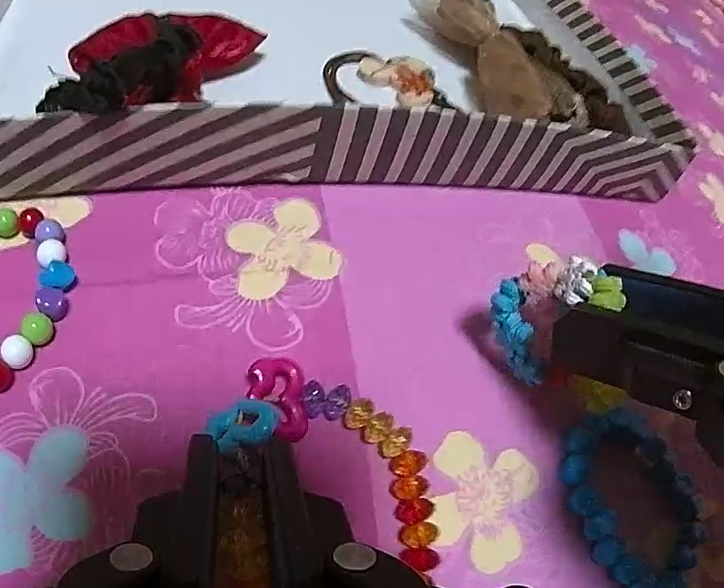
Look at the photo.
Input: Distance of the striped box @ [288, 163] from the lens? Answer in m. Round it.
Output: I'd say 0.18 m.
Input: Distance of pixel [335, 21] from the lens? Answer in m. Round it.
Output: I'd say 0.26 m.
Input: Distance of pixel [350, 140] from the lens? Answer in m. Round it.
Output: I'd say 0.17 m.
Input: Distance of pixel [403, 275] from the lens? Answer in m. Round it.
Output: I'd say 0.18 m.
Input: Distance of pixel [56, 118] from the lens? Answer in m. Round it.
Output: I'd say 0.14 m.
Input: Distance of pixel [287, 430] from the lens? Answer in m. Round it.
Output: I'd say 0.14 m.
